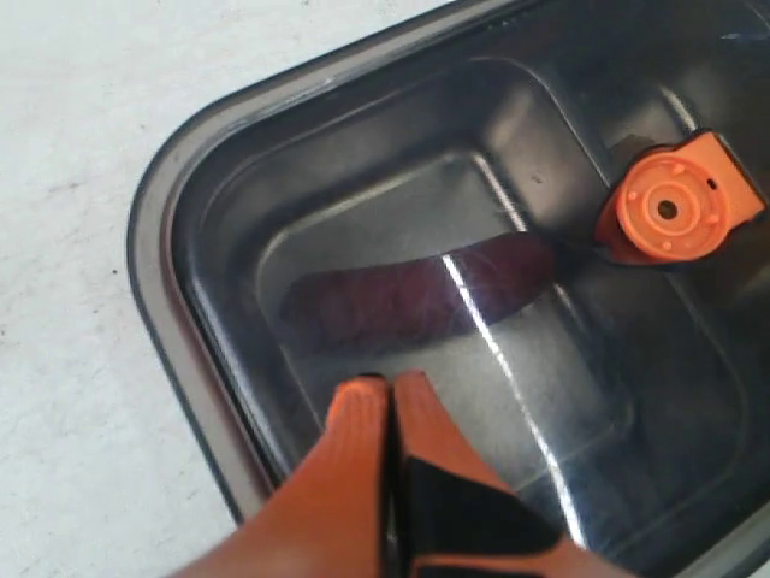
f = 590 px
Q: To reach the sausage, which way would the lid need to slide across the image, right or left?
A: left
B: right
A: B
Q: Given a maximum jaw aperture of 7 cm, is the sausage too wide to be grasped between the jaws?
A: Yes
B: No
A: B
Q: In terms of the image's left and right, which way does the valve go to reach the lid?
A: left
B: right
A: A
